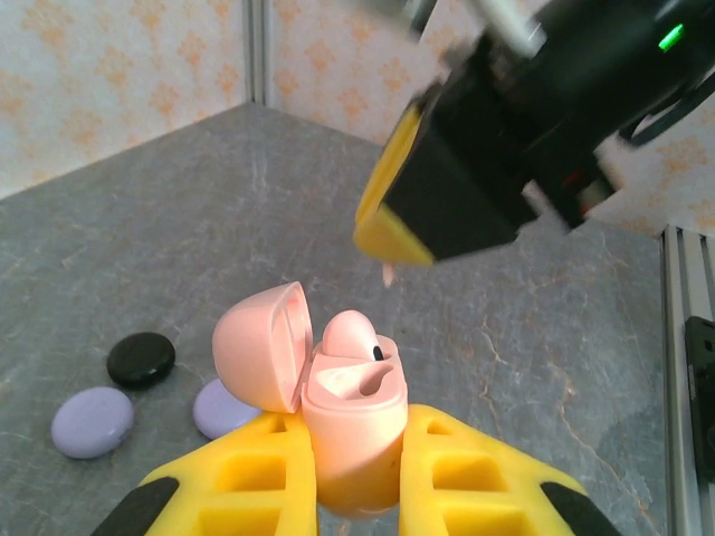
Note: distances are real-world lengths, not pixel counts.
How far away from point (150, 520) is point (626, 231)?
2.238ft

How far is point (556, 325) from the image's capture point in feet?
1.452

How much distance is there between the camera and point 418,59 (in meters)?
0.679

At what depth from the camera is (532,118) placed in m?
0.142

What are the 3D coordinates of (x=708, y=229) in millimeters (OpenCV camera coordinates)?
(498, -55, 608)

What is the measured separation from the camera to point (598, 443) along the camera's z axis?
0.344 meters

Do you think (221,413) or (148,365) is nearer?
(221,413)

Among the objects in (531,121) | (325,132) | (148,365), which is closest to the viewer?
(531,121)

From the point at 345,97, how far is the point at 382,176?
0.623 m

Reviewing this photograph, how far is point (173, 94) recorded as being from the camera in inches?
27.19

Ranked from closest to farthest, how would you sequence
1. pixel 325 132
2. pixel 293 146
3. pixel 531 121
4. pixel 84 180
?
pixel 531 121, pixel 84 180, pixel 293 146, pixel 325 132

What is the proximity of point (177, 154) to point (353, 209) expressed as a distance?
0.272 meters

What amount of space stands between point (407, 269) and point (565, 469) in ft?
0.785

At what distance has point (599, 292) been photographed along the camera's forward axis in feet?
1.615

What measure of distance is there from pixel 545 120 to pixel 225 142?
0.610m

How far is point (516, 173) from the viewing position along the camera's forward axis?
0.544ft

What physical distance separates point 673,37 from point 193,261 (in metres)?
0.418

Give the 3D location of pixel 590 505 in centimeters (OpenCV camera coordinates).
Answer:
(3.1, 3.1, 5.6)

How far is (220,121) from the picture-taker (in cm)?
72.7

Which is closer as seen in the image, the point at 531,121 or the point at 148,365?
the point at 531,121

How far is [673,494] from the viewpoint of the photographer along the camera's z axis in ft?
1.053

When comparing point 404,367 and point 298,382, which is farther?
point 404,367

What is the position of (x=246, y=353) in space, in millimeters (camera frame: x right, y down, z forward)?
(-19, 15, 78)
